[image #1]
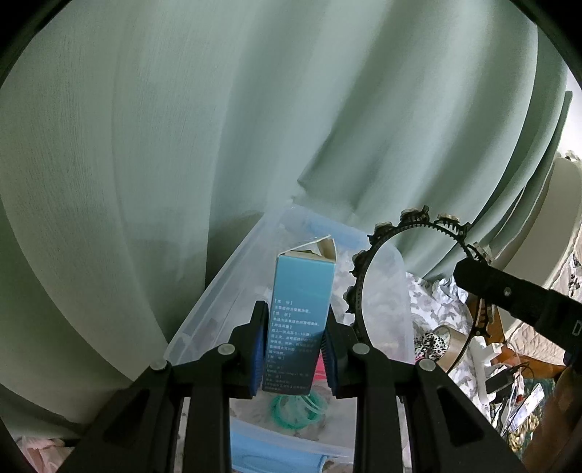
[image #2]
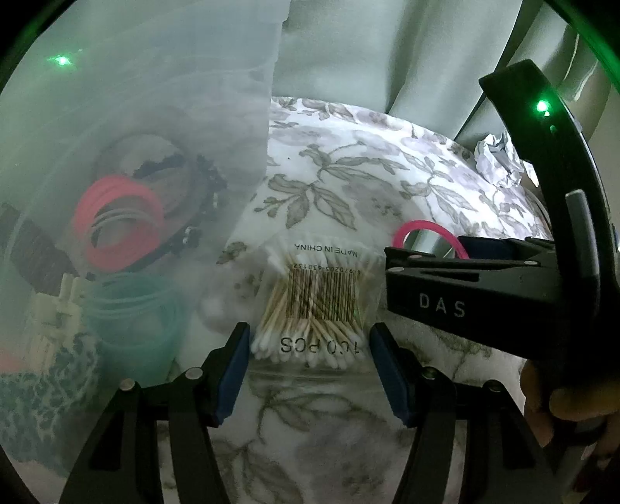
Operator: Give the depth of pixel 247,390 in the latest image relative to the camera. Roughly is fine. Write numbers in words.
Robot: Eleven centimetres
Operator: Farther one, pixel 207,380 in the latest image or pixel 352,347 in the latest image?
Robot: Pixel 352,347 in the latest image
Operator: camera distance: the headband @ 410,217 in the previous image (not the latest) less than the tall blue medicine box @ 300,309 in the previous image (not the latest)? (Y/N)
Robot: N
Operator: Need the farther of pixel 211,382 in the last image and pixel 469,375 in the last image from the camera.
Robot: Pixel 469,375 in the last image
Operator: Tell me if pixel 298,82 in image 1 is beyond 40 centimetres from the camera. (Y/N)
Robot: N
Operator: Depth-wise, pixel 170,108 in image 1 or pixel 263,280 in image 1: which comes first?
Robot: Pixel 170,108 in image 1
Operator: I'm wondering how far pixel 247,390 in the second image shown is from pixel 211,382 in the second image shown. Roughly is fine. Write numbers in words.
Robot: Four centimetres
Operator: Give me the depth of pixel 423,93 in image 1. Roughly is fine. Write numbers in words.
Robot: Twenty-six centimetres
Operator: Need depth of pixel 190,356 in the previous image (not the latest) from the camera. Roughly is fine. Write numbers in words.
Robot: Sixteen centimetres
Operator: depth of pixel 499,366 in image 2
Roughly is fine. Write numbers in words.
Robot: Twelve centimetres
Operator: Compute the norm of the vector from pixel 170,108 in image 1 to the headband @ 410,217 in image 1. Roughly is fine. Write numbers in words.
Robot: Twenty-four centimetres
